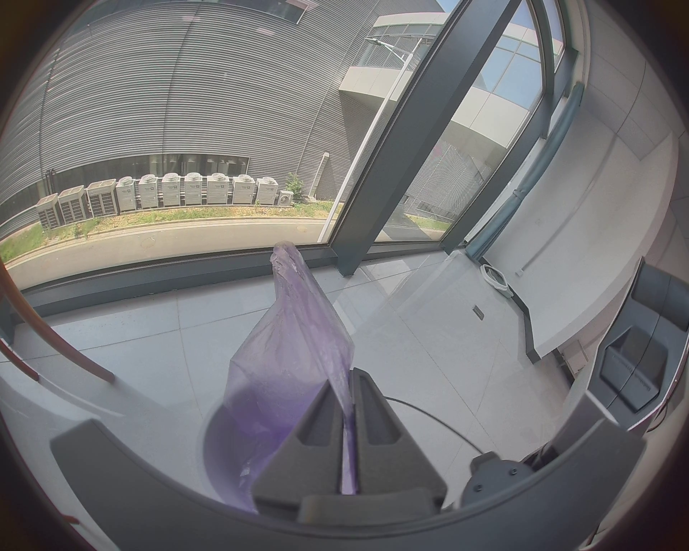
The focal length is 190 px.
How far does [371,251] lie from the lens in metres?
1.008

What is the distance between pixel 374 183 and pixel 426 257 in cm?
101.9

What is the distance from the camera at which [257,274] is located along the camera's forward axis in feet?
2.055

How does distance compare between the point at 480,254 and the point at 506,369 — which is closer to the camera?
the point at 506,369

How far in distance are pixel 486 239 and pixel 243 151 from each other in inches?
102.03

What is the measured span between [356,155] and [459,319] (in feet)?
3.480

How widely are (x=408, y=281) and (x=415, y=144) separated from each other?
74.6 centimetres

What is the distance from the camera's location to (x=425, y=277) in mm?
1197

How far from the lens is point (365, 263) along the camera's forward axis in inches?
39.23

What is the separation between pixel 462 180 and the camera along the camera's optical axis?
43.74 inches

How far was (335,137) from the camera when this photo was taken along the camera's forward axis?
19.43 inches

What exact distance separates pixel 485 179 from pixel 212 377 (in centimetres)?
215.6

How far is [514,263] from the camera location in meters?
1.992

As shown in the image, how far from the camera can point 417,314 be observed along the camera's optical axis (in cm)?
88.2

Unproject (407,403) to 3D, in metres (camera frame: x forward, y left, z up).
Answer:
(0.530, -0.212, -0.425)

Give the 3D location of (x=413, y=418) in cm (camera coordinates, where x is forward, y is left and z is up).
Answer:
(49.6, -22.6, -46.5)

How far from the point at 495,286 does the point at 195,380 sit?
264.6 centimetres

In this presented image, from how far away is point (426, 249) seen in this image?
4.910 ft

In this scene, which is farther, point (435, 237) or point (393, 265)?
point (435, 237)

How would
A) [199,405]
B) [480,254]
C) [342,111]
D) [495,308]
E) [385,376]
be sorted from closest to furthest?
1. [199,405]
2. [342,111]
3. [385,376]
4. [495,308]
5. [480,254]

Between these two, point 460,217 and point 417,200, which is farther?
point 460,217

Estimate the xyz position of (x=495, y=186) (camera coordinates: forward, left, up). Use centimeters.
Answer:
(131.2, -138.2, 81.5)

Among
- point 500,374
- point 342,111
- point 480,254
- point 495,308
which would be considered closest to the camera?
point 342,111
